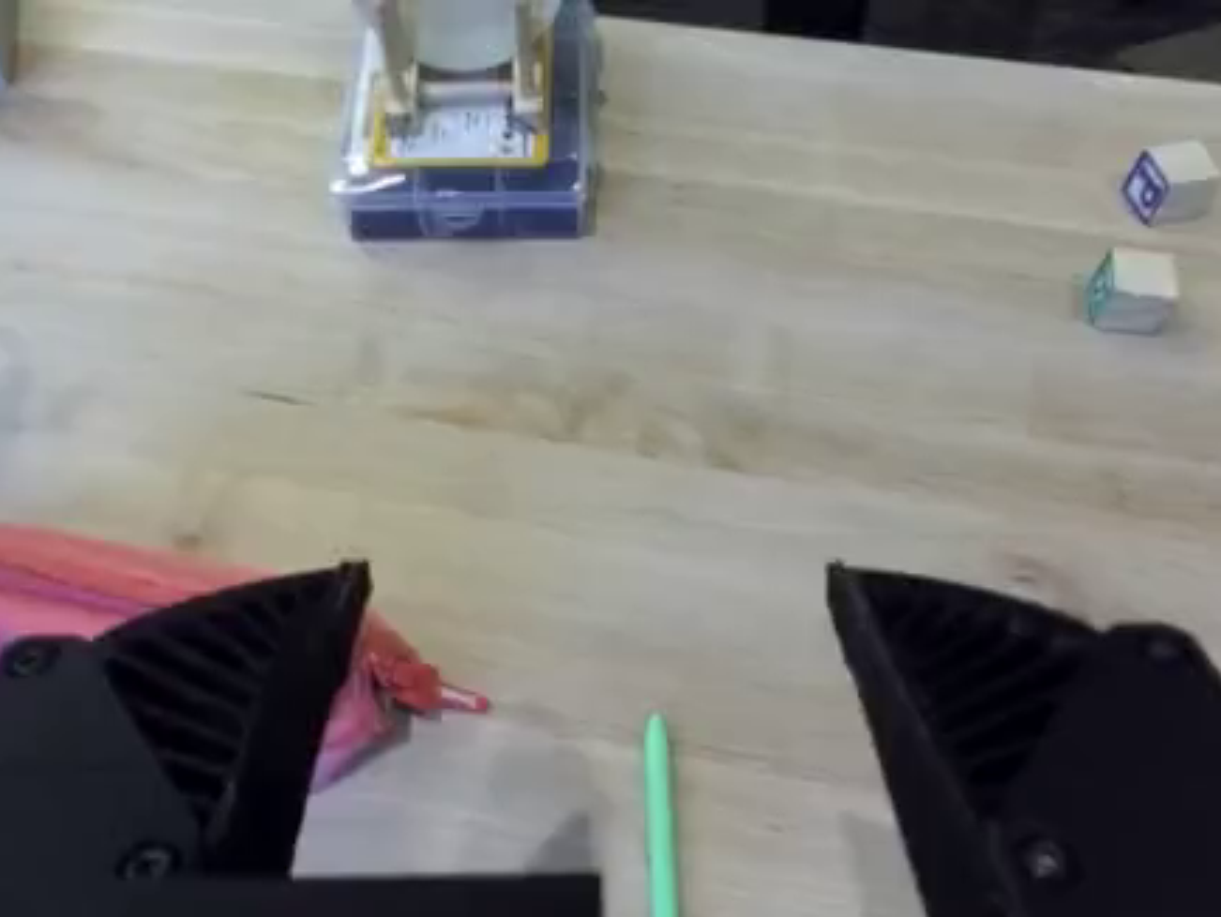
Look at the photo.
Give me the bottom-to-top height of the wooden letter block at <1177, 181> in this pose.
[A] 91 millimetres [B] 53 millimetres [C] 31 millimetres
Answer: [C]
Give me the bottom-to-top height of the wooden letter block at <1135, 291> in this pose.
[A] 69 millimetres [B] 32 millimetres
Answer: [B]
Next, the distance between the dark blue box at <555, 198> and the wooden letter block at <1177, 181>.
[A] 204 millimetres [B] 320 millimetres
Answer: [B]
